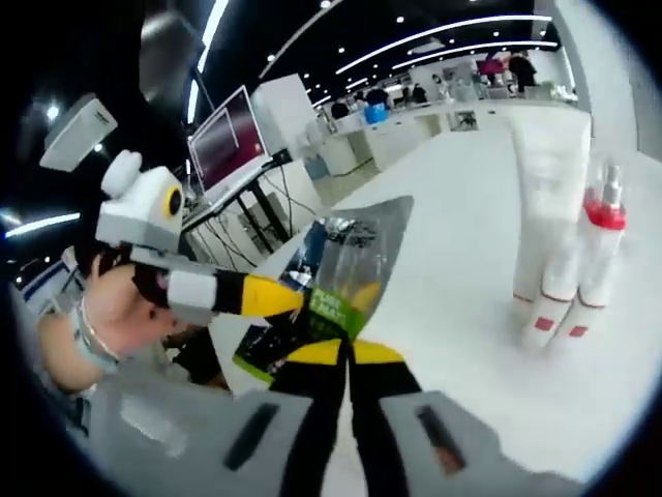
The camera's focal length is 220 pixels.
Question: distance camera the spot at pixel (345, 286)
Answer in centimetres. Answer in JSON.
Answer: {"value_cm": 14.2}

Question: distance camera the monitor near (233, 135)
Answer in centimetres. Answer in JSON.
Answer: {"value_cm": 52.4}

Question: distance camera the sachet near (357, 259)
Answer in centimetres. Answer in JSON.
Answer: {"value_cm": 14.8}

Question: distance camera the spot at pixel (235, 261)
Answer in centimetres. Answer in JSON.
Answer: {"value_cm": 167.7}

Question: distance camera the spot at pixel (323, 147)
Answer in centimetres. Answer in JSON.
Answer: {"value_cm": 366.0}

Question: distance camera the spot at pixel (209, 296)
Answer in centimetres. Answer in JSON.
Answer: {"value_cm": 10.7}

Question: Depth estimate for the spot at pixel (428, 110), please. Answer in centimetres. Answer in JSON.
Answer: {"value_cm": 232.0}

